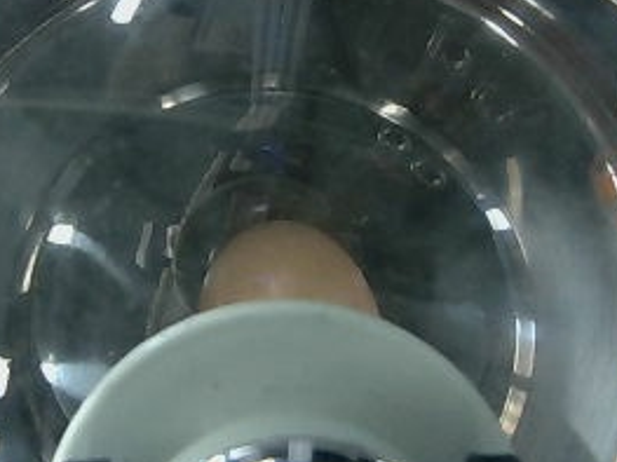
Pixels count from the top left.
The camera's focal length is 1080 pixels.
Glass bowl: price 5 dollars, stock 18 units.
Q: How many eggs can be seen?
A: One
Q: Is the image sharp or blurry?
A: The image is rather soft and blurry, with little fine detail.
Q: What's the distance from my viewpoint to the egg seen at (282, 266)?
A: ~0.266 m.
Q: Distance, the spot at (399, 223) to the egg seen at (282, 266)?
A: ~0.035 m.
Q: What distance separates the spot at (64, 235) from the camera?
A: ~0.273 m.
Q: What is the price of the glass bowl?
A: 5 dollars
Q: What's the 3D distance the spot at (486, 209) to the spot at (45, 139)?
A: ~0.111 m.
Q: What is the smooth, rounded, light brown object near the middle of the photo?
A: An egg
